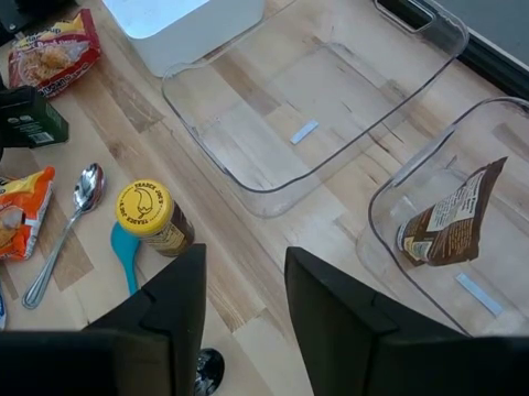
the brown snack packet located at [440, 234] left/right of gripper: Right
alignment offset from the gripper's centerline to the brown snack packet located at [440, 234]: 17.4cm right; 7.3cm down
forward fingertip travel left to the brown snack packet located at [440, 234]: 16.7cm
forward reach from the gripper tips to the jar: 17.8cm
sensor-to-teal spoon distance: 39.7cm
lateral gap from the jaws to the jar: 6.3cm left
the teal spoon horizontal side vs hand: Left
